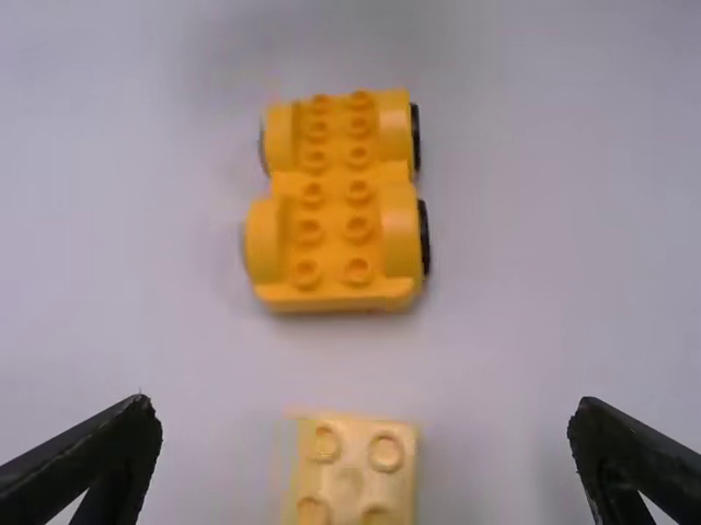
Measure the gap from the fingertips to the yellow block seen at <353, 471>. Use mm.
19 mm.
